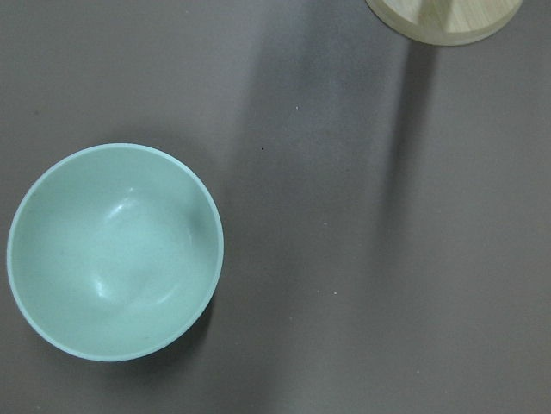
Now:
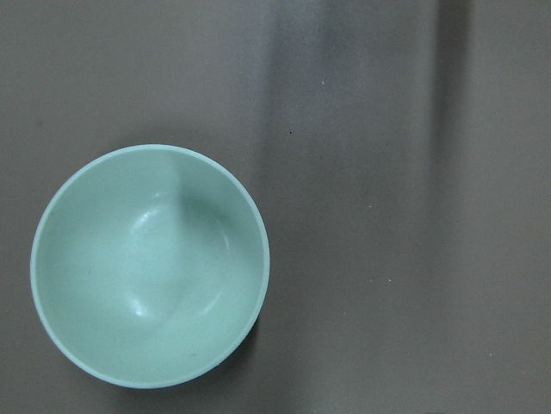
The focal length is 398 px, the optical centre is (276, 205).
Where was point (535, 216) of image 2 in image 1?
[473, 250]
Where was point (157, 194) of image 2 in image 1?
[134, 189]
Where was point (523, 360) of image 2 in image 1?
[447, 380]
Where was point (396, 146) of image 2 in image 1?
[355, 172]
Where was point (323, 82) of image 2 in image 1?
[297, 107]
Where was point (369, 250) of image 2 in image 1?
[320, 263]
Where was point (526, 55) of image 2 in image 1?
[481, 105]
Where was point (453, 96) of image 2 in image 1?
[412, 133]
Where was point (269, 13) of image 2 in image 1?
[256, 40]
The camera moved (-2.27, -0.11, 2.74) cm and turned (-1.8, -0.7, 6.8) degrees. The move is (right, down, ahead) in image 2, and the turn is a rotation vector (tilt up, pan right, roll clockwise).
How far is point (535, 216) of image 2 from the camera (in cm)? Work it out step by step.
Same point in image 1: (473, 250)
Lens distortion: small
Without the rotation = (473, 250) rotated by (1.8, 0.7, -6.8) degrees = (482, 214)
Parallax in x = 482 - 535 = -53 px
Pixels from centre = 482 - 276 = 206 px
Depth = (focal length * move right - pixels from centre * move ahead) / parallax = (398 * (-2.27) - 206 * 2.74) / (-53) = (-903.46 - 564.44) / (-53) = -1467.9 / (-53) = 27.7 cm
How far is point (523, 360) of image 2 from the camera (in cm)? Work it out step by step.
Same point in image 1: (447, 380)
Lens distortion: small
Without the rotation = (447, 380) rotated by (1.8, 0.7, -6.8) degrees = (469, 345)
Parallax in x = 469 - 523 = -54 px
Pixels from centre = 469 - 276 = 193 px
Depth = (focal length * move right - pixels from centre * move ahead) / parallax = (398 * (-2.27) - 193 * 2.74) / (-54) = (-903.46 - 528.82) / (-54) = -1432.28 / (-54) = 26.5 cm
